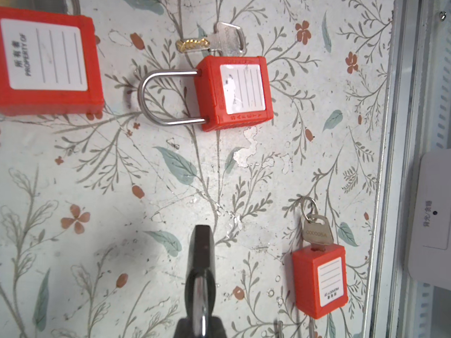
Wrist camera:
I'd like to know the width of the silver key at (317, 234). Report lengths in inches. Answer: About 0.9 inches
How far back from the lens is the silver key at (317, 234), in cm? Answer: About 19.1 centimeters
